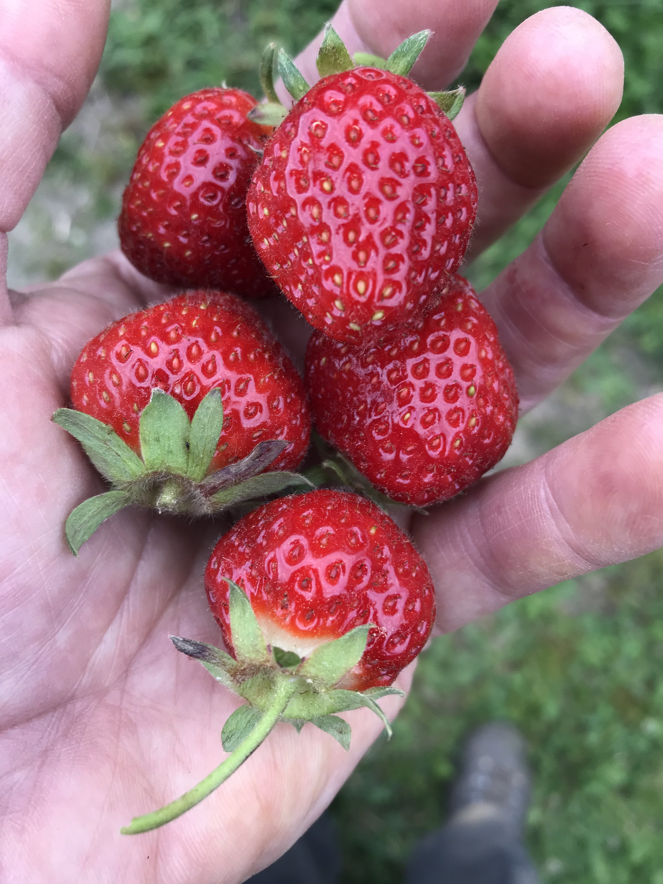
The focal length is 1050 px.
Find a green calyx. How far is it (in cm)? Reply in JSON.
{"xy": [272, 694], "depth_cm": 14.9}
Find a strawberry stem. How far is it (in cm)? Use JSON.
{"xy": [223, 767], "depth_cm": 14.0}
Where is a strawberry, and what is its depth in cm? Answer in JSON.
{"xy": [308, 622], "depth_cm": 14.7}
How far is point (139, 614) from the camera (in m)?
0.179
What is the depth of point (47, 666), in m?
0.165
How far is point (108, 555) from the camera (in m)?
0.174
